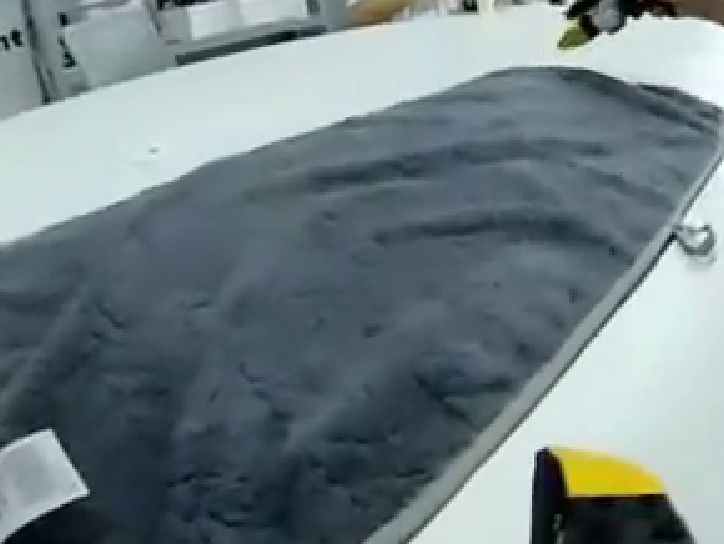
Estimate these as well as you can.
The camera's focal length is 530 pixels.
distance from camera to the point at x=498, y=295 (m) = 0.241
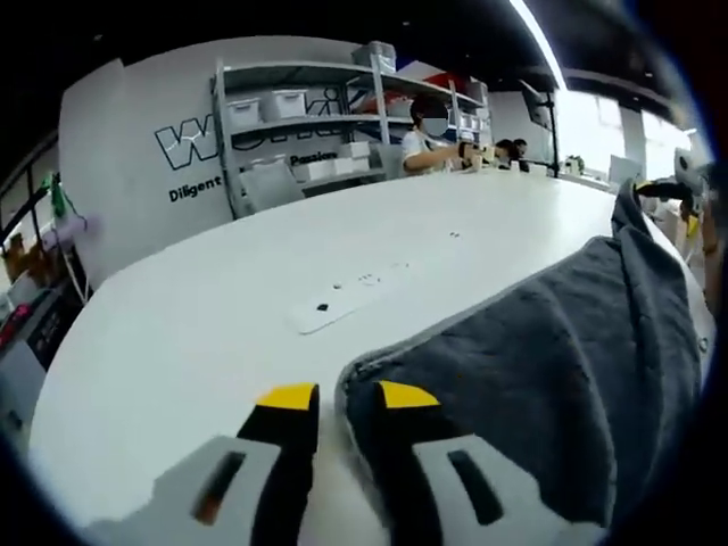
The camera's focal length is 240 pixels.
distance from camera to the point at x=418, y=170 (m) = 1.398
